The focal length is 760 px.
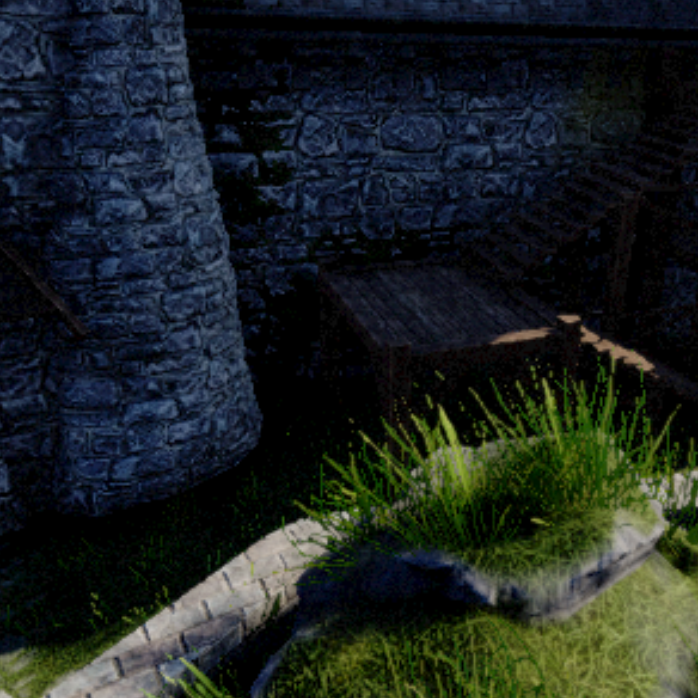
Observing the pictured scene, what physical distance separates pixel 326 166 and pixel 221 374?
4.77m

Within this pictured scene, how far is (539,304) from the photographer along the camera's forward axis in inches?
513

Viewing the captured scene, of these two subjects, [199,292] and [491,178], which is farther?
[491,178]

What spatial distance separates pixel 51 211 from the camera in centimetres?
1214

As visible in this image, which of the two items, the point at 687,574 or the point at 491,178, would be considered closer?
the point at 687,574

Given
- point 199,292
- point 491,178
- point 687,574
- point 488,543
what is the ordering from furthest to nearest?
1. point 491,178
2. point 199,292
3. point 687,574
4. point 488,543

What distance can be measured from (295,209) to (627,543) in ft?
40.7

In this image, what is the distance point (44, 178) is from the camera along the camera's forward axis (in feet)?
39.1

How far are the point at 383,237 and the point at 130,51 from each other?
21.4 feet

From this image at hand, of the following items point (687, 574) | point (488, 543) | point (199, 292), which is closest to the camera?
point (488, 543)

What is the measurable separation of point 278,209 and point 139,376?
4.51m

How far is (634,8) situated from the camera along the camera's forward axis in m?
15.2

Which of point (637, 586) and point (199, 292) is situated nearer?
point (637, 586)

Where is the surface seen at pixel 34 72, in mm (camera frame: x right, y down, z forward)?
(-4263, -3872, 11328)

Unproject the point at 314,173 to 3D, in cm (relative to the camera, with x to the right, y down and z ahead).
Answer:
(-57, -352, 1538)

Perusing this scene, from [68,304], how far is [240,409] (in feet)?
11.3

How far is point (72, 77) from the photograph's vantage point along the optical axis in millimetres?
11492

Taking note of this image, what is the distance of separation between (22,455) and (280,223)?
20.4 feet

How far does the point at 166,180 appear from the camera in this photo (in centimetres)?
1216

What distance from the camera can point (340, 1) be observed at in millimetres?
13685

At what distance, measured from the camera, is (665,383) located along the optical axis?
537 inches

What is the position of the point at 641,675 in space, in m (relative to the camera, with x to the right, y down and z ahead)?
(1.51, 1.66, 3.75)

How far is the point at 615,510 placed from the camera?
4176 mm
